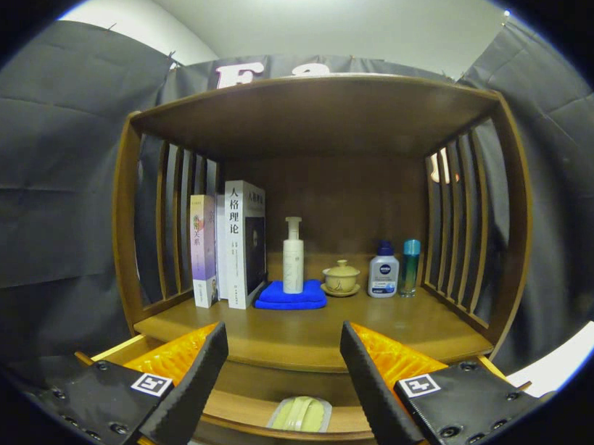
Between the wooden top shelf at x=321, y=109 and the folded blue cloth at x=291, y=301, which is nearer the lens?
the wooden top shelf
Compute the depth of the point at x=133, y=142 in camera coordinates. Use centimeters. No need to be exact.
29 cm
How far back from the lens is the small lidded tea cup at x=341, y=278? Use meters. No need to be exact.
0.47 m
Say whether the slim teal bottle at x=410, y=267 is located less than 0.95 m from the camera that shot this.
yes
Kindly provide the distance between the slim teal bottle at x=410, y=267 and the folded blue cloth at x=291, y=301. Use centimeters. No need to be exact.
26 cm
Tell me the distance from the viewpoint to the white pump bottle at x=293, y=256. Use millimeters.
476 mm
